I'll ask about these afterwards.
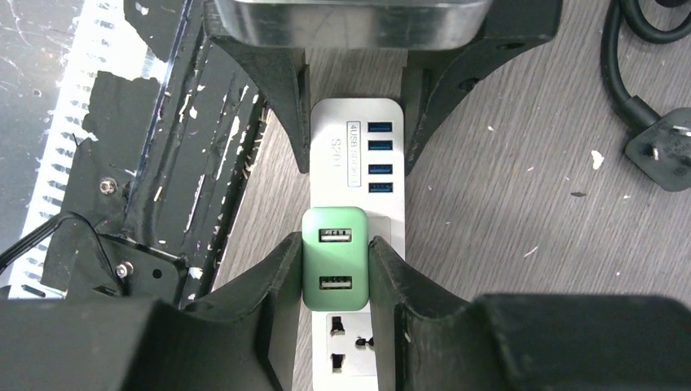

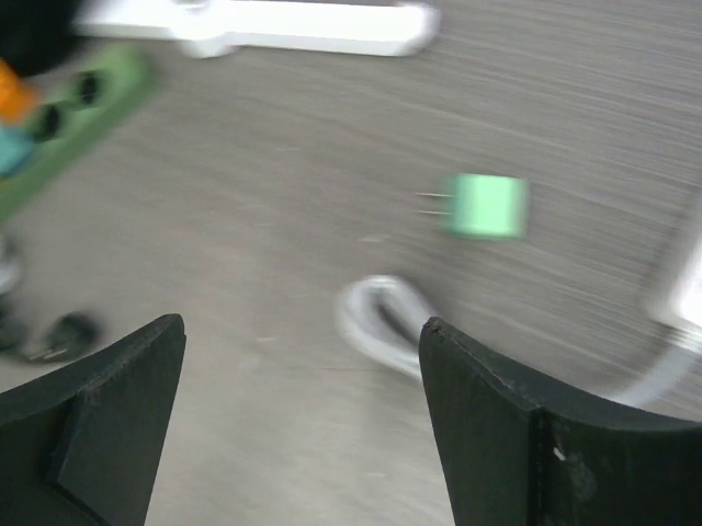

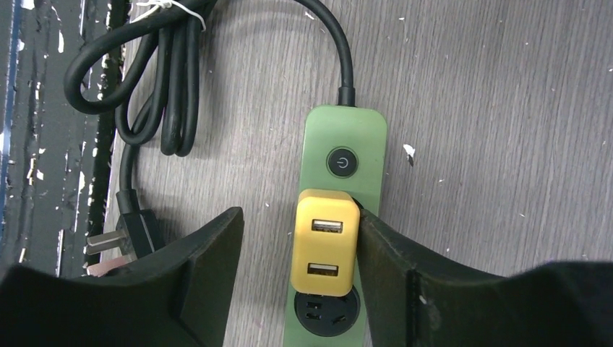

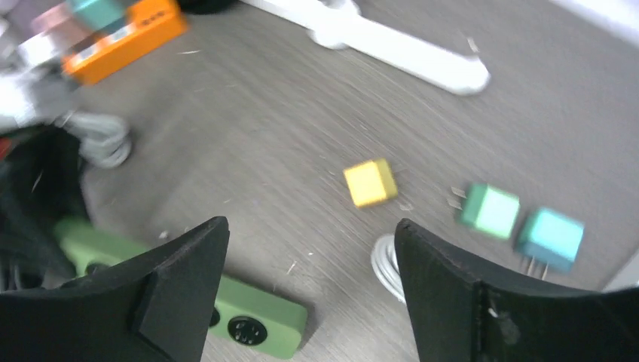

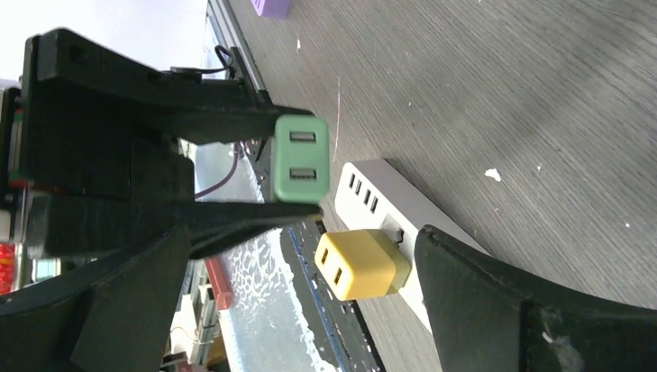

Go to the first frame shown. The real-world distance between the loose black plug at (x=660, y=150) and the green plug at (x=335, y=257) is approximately 17.7 centimetres.
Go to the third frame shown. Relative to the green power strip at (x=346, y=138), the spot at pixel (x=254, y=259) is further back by 3.5 centimetres.
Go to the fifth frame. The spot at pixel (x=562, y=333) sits 6.5 centimetres from the camera.
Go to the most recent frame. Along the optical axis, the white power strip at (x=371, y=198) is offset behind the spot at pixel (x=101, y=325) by 18.8 centimetres.
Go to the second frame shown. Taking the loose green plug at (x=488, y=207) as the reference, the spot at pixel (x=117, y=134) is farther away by 9.6 centimetres.
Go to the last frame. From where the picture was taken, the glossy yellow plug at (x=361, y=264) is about 22.7 centimetres away.
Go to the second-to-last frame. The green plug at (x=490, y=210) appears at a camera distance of 30.6 centimetres.
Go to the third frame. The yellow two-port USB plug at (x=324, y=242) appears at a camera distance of 12.5 centimetres.
